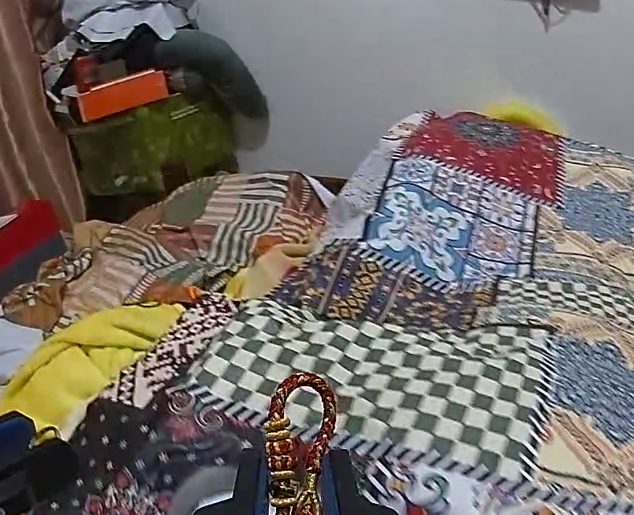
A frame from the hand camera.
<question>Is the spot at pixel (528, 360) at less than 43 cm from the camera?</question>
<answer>Yes.</answer>
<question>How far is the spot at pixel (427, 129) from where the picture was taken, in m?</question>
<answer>I'd say 0.759 m.</answer>
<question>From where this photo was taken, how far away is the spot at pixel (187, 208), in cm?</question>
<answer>I'd estimate 113.8 cm.</answer>
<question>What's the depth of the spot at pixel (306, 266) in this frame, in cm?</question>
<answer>Close to 63.6 cm.</answer>
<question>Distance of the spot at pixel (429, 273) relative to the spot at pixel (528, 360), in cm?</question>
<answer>Looks like 23.7 cm.</answer>
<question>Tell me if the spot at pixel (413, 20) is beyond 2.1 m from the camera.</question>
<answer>No.</answer>
